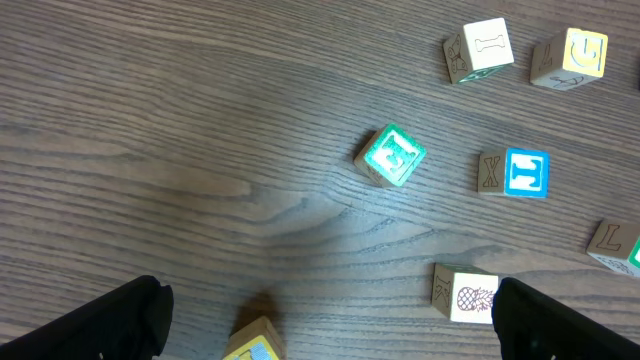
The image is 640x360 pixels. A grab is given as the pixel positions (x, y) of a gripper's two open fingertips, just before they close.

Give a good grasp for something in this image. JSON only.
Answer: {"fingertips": [[458, 11], [492, 103]]}

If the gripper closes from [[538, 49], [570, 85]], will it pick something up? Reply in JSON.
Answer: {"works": false, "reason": "too_narrow"}

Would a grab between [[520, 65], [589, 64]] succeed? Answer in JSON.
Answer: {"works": true}

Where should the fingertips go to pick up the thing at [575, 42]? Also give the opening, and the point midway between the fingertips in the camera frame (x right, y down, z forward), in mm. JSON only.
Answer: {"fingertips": [[516, 32], [592, 100]], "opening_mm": 78, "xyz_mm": [175, -85, 241]}

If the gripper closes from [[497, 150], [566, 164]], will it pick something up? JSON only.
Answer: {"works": false, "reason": "finger_hits_object"}

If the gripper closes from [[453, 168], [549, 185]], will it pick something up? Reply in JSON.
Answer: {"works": true}

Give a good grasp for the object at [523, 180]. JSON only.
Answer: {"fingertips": [[476, 222], [528, 129]]}

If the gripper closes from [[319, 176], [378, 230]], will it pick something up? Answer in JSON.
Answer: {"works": false, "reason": "misses"}

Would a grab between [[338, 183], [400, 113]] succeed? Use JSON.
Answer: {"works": true}

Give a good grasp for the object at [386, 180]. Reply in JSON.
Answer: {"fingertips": [[351, 134], [413, 183]]}

